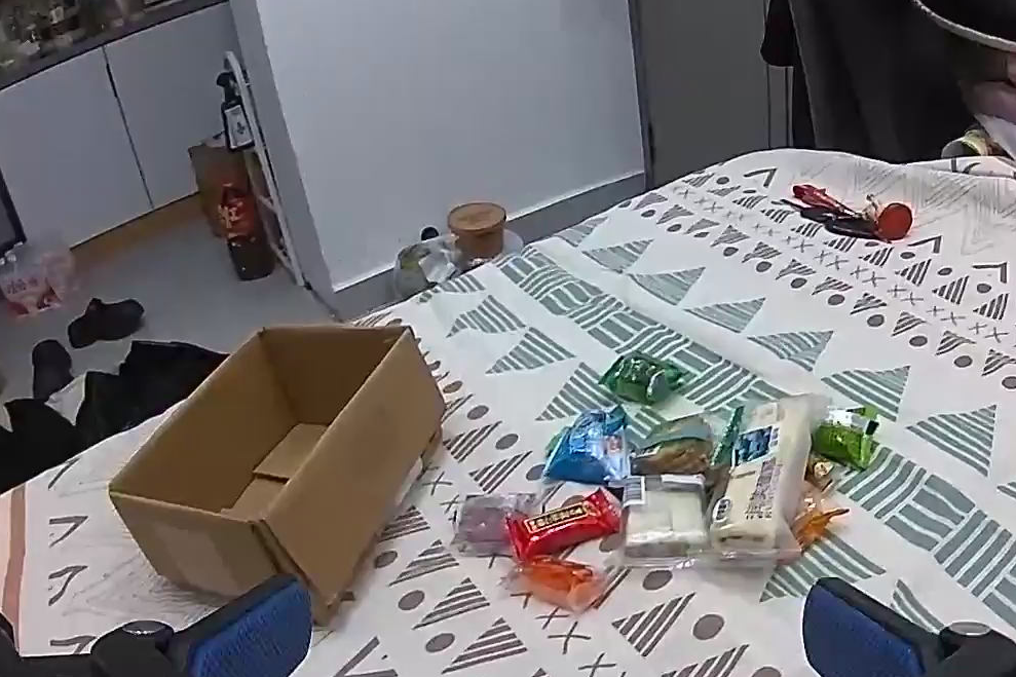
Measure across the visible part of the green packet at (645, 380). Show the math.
True size: about 5.5 cm
Endpoints: (609, 369), (676, 390)
Size in the image = sqrt((676 - 609)^2 + (390 - 369)^2) = 70 px
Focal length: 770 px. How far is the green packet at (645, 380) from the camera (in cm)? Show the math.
Depth = focal length * true size / size in the image = 770 * 5.5 / 70 = 60.5 cm
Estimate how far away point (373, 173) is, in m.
1.654
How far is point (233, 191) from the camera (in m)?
1.882
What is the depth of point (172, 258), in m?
2.258
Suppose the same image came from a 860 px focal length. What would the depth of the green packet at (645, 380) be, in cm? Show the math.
Depth = focal length * true size / size in the image = 860 * 5.5 / 70 = 67.6 cm
